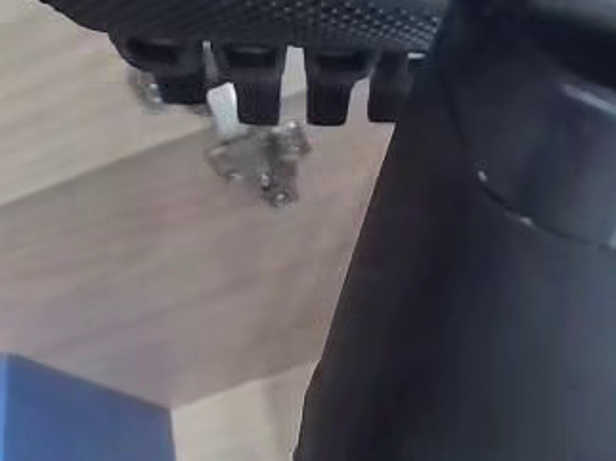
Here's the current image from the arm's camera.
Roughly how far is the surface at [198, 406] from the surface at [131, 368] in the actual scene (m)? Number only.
0.13
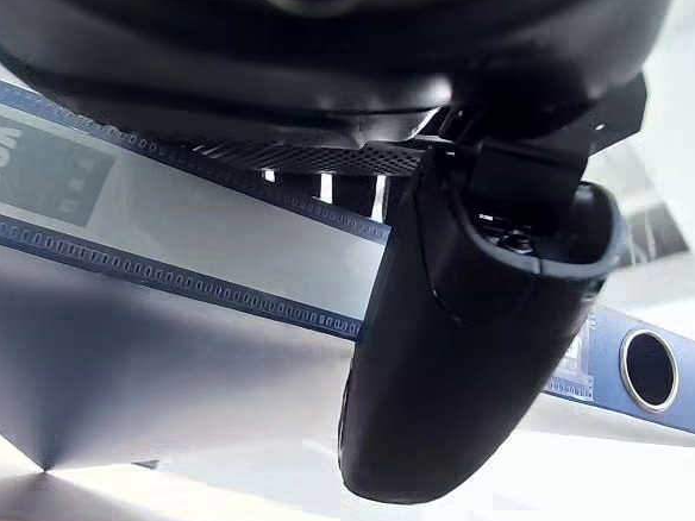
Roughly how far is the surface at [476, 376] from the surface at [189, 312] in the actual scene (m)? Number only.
0.06
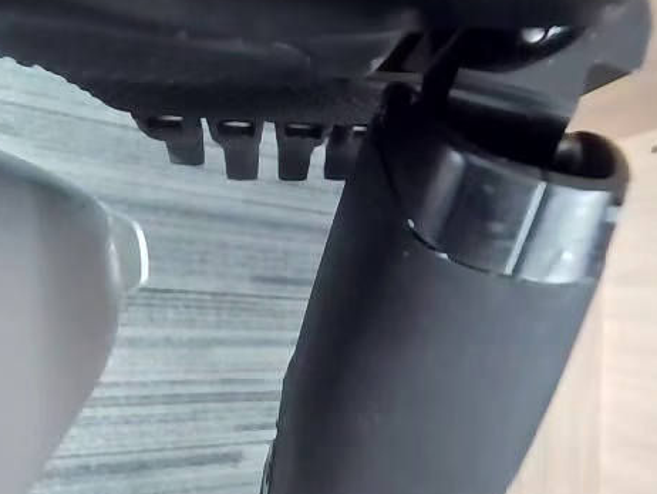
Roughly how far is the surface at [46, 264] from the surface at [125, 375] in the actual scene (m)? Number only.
0.41
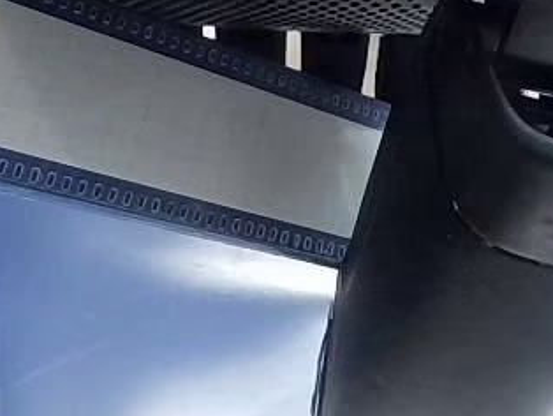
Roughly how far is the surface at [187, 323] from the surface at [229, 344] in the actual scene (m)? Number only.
0.01
